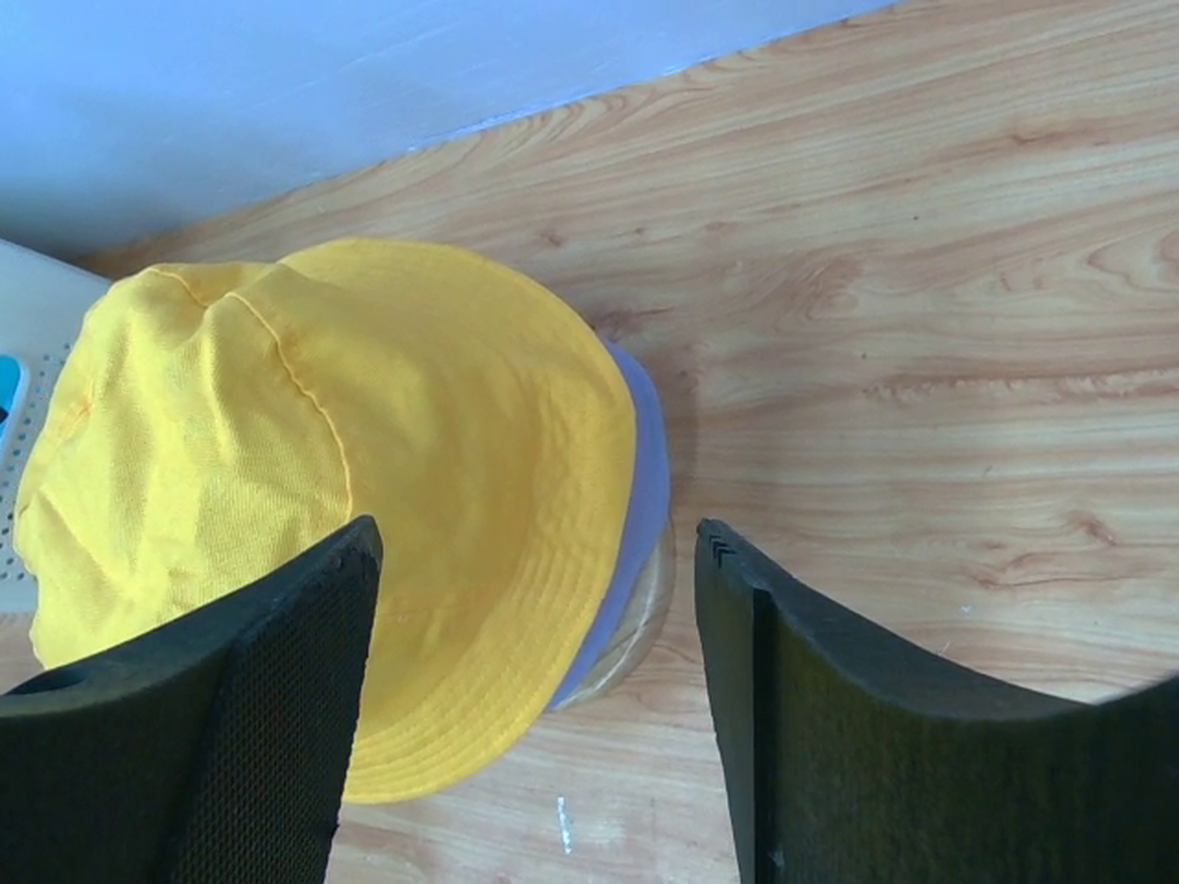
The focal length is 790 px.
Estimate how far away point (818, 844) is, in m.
0.077
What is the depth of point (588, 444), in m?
0.291
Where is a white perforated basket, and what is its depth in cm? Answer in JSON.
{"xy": [6, 299], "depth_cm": 53.3}
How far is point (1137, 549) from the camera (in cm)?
30.4
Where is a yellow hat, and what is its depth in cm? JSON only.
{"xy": [321, 387], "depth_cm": 22.4}
